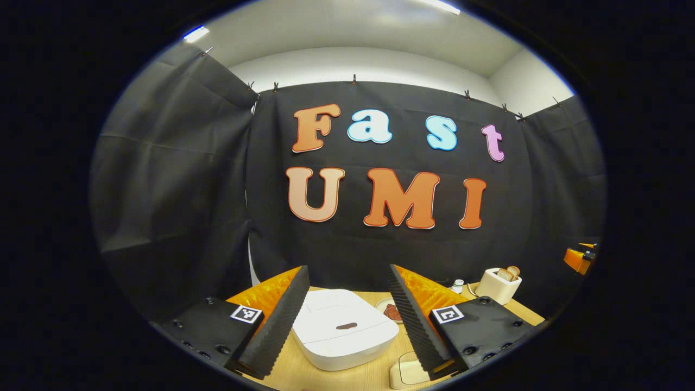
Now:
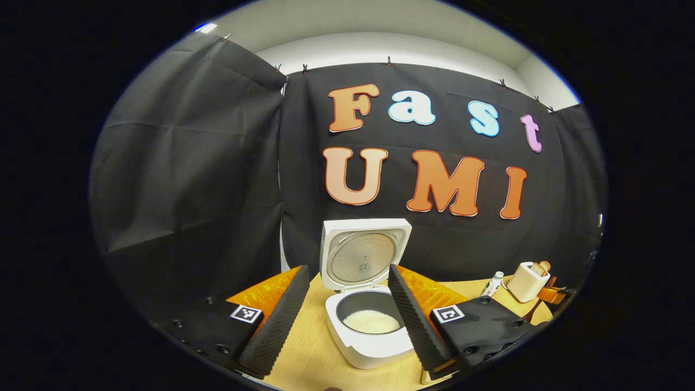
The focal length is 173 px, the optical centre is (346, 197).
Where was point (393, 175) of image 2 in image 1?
[350, 193]
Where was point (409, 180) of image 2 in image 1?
[365, 197]
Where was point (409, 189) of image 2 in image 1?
[366, 205]
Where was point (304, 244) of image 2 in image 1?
[272, 259]
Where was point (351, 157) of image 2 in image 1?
[311, 176]
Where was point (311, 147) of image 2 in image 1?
[275, 167]
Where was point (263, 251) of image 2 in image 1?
[232, 264]
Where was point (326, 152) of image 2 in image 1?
[288, 171]
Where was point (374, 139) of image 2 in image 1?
[333, 159]
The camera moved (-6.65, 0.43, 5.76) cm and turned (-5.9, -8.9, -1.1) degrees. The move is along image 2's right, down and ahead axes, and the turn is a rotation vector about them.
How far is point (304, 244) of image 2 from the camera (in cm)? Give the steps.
Same point in image 1: (272, 259)
Lens distortion: too large to triangulate
Depth: about 99.6 cm
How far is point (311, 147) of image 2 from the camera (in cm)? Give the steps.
Same point in image 1: (275, 167)
Lens distortion: too large to triangulate
Depth: about 93.1 cm
